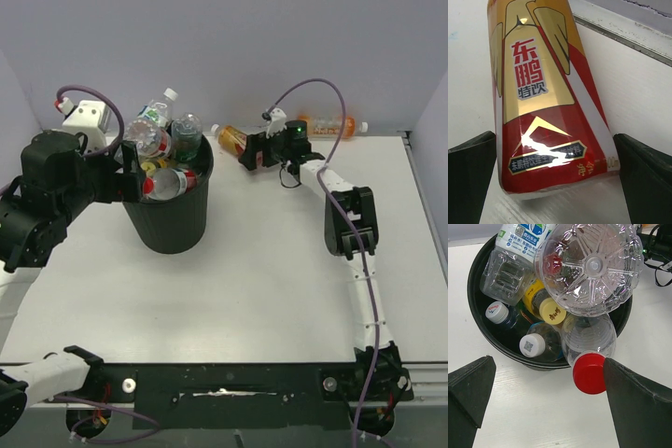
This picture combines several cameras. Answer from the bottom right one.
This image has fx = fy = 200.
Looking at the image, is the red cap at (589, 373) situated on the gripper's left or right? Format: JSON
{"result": "right"}
